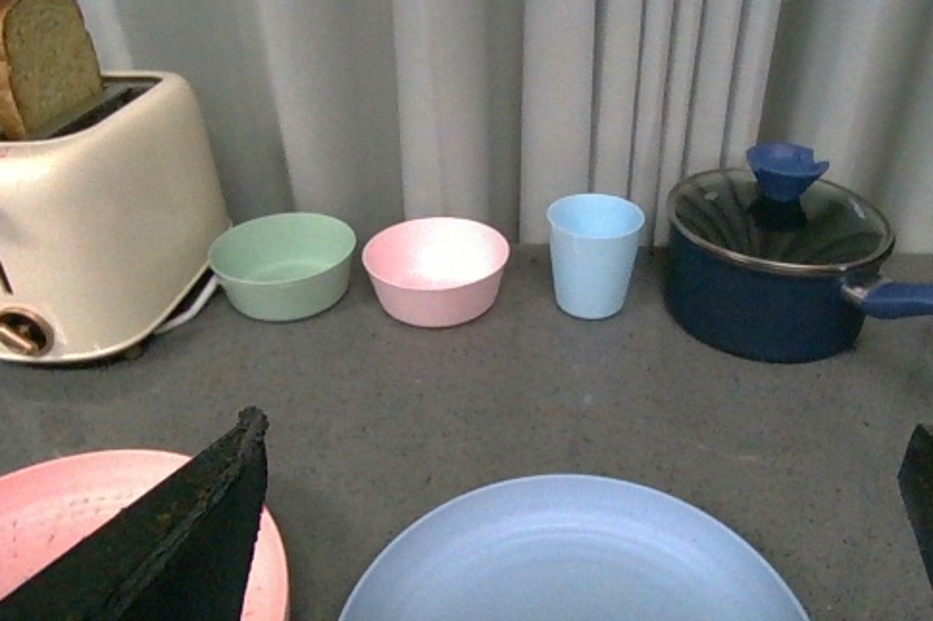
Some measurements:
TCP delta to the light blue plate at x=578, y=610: Right: 0.022 m, down: 0.267 m and forward: 0.171 m.
